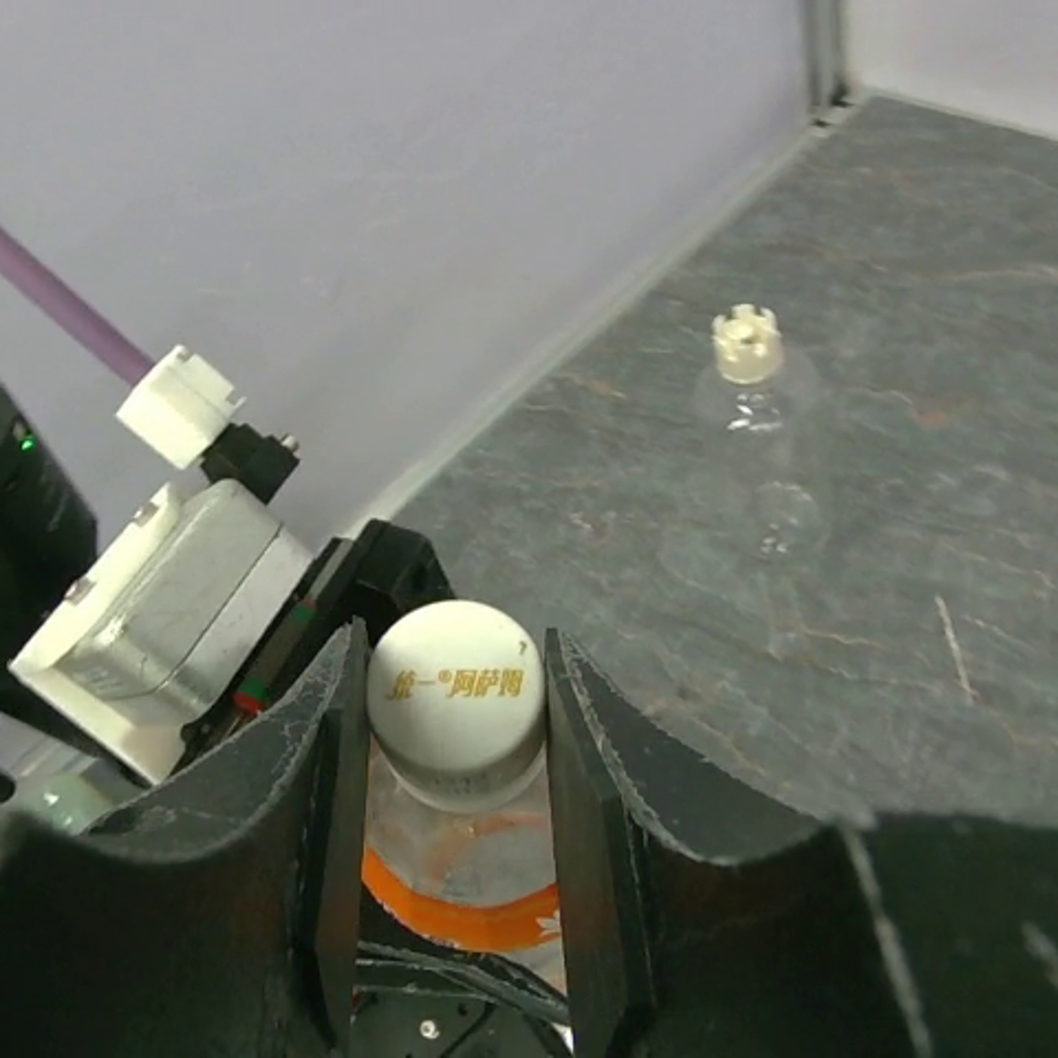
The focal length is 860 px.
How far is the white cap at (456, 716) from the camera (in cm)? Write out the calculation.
Physical size ≈ 3.2 cm
Edges: (456, 600), (456, 810)
Apparent size = 810 − 600 = 210 px
Depth = focal length × physical size ÷ apparent size = 860 × 3.2 ÷ 210 = 13.1 cm
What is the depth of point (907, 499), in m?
0.553
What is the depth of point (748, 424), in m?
0.474
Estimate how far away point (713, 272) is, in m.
0.723
